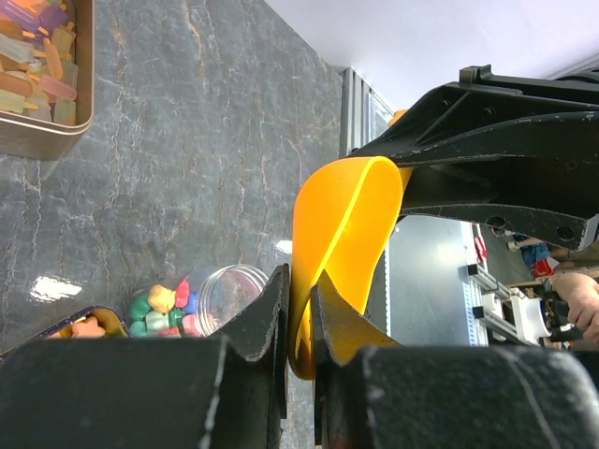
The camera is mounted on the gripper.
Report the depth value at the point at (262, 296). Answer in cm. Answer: 10.6 centimeters.
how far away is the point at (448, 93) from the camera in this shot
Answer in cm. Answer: 20.7 centimeters.
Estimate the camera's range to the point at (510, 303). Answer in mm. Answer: 1069 millimeters.
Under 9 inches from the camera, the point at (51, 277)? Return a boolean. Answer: False
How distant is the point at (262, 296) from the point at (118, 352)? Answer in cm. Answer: 7.3 centimeters.
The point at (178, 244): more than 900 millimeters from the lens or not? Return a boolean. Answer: False
